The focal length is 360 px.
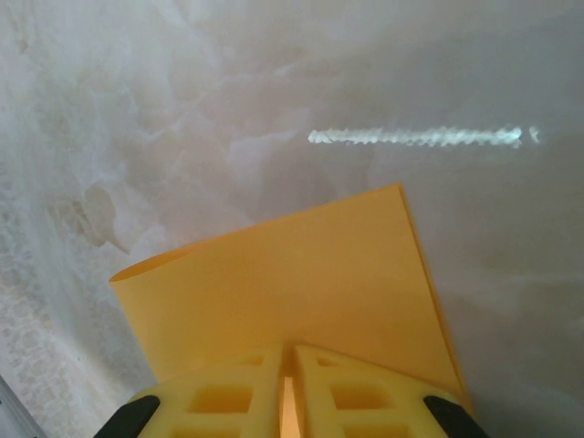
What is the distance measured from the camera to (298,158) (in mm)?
74

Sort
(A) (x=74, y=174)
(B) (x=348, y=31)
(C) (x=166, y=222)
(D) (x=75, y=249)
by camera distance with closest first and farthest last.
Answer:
(B) (x=348, y=31), (C) (x=166, y=222), (A) (x=74, y=174), (D) (x=75, y=249)

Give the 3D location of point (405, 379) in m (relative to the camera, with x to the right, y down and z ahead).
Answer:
(0.022, 0.030, 0.069)

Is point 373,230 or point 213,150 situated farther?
point 213,150

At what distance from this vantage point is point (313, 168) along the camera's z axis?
0.07 meters

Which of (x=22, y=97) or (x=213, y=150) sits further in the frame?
(x=22, y=97)

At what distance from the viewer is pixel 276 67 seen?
2.83 inches

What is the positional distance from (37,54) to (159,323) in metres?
0.12

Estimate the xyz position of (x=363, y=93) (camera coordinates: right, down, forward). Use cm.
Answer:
(1.2, -2.3, 6.2)

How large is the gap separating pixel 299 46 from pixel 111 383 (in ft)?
0.66

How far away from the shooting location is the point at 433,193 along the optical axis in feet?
0.20

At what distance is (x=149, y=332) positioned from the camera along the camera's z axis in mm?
105

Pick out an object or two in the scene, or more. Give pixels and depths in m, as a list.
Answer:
- sheet (292,274): 0.079 m

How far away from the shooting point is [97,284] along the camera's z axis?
0.17 meters

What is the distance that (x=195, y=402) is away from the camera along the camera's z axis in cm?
6.6

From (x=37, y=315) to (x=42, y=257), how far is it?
0.243 ft

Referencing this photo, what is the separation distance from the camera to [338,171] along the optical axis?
6.9 centimetres

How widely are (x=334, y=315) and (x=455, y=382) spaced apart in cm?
2.6
